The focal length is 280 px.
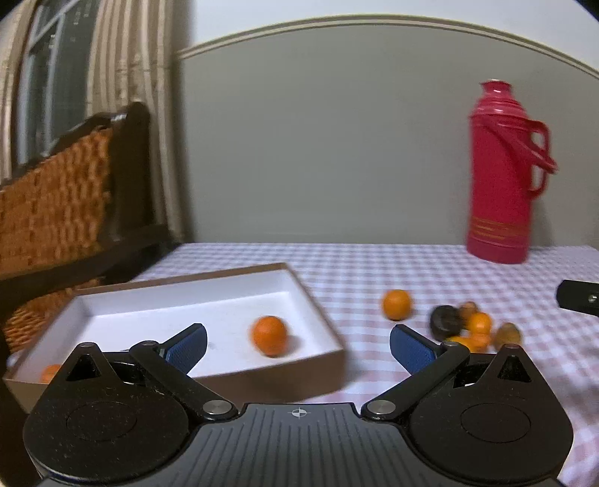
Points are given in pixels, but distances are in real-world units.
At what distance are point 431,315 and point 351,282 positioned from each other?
0.170 m

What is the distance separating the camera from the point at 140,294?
1.130ft

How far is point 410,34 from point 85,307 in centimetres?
84.0

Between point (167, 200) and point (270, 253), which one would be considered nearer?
point (270, 253)

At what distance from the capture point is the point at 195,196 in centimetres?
70.8

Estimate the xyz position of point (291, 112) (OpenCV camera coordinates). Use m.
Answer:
(-0.017, -0.335, 0.585)

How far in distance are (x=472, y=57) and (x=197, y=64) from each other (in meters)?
0.703

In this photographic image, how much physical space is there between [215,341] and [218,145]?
0.531 meters

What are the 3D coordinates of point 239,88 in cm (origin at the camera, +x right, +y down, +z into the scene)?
(-14.8, -41.9, 58.9)

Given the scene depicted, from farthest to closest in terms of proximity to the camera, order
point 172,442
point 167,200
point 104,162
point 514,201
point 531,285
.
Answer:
point 167,200, point 104,162, point 514,201, point 531,285, point 172,442

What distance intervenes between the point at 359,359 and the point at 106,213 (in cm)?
61.7

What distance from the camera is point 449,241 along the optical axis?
1.941ft

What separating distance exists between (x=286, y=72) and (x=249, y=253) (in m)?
0.436

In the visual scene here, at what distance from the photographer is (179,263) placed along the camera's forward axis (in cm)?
55.2

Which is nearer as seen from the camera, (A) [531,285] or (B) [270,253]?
(A) [531,285]

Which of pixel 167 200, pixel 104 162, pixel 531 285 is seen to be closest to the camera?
pixel 531 285

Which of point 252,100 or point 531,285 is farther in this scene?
point 252,100

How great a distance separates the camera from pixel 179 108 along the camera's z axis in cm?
63.6

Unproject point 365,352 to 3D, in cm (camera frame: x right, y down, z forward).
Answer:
(6.7, 9.5, 26.5)

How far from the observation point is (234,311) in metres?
0.354

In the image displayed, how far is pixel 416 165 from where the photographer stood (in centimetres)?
55.9

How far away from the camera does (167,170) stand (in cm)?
64.7

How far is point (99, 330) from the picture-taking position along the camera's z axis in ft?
0.984
